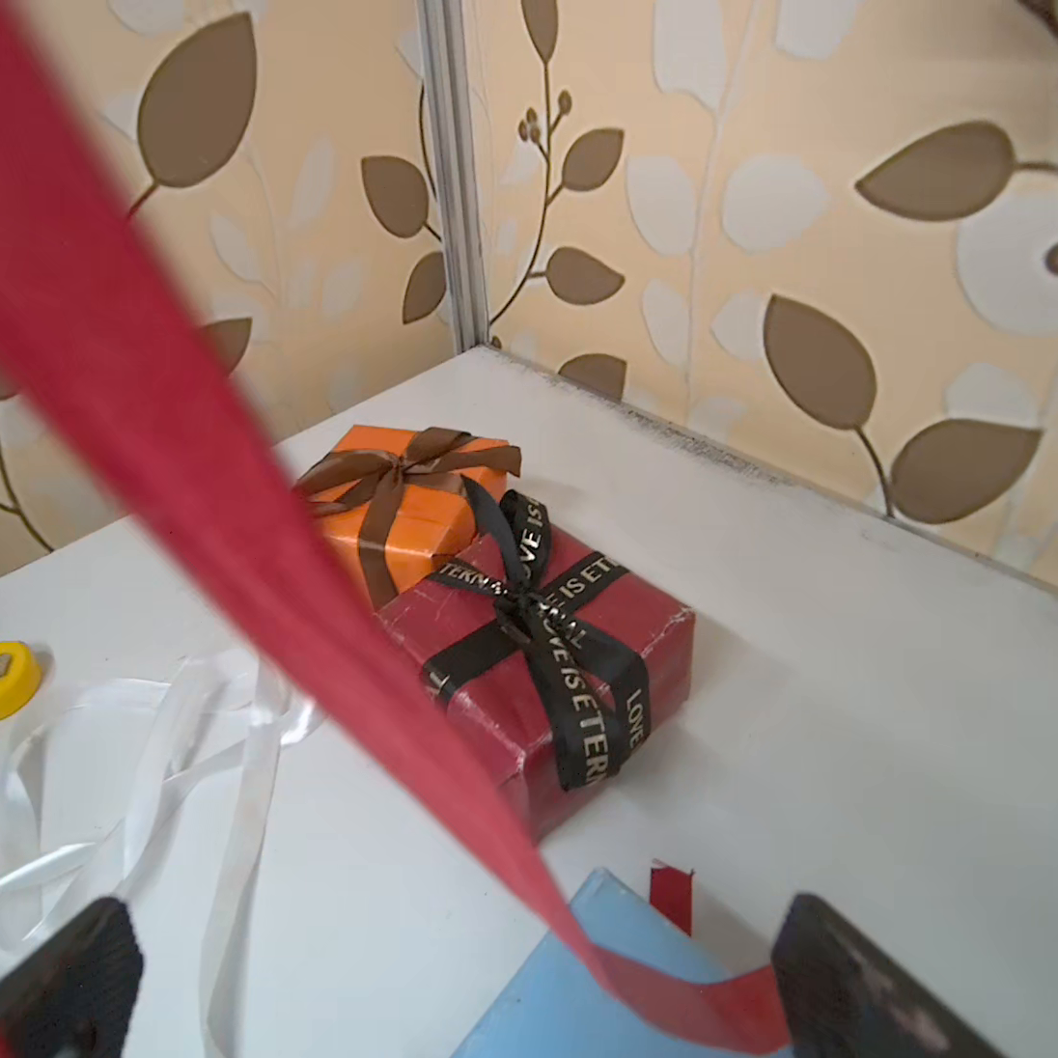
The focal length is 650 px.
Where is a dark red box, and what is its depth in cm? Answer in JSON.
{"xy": [498, 717], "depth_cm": 31.8}
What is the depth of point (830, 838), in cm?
32.8
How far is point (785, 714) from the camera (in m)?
0.38
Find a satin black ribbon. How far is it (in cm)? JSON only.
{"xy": [600, 730], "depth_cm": 29.3}
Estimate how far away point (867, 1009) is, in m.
0.08
